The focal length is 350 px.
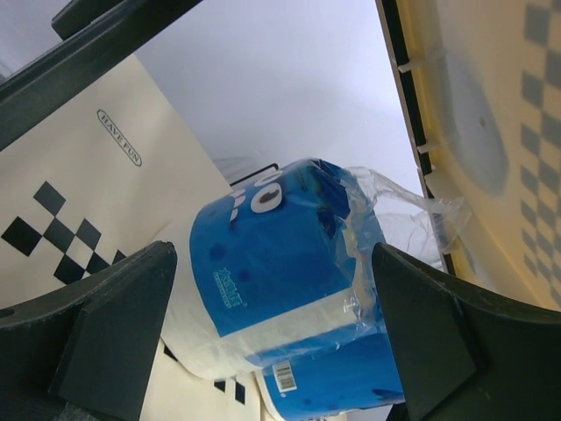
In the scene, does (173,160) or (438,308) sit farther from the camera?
(173,160)

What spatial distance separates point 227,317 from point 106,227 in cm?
7.7

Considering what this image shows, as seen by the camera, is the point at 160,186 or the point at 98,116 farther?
the point at 160,186

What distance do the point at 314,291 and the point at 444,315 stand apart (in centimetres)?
8.0

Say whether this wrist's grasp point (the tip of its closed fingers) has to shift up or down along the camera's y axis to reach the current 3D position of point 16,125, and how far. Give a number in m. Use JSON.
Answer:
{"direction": "up", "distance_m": 0.044}

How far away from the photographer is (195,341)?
7.04 inches

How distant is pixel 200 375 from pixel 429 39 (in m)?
0.255

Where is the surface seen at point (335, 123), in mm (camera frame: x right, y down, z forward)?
(90, -149, 576)

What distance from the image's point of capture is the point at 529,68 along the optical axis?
13.2 cm

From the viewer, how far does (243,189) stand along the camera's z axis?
20.5cm

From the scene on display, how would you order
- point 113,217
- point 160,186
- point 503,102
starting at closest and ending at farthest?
point 503,102
point 113,217
point 160,186

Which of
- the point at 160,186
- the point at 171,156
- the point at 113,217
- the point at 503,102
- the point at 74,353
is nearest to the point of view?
the point at 74,353

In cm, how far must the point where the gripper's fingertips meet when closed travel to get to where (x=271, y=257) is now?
1.8

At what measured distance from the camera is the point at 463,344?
0.079 m

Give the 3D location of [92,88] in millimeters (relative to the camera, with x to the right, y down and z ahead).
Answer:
(-113, -75, 204)

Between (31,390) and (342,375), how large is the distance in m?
0.210

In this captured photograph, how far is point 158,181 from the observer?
23.9 cm

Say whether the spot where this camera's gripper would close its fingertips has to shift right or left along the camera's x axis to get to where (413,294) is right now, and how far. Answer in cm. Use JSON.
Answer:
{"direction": "right", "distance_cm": 4.5}

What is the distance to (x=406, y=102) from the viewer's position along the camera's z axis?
0.948ft

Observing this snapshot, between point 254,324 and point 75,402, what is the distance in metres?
0.101

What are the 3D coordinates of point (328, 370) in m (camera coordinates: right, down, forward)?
(0.033, 0.111, 0.240)

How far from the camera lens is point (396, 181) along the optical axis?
26.99 inches

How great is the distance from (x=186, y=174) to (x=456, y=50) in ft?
0.682

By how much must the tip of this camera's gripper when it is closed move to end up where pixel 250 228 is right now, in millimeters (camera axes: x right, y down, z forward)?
(-12, -10, 25)

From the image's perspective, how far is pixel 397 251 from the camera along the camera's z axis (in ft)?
0.446

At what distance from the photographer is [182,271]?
180mm

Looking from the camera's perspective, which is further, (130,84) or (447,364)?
(130,84)
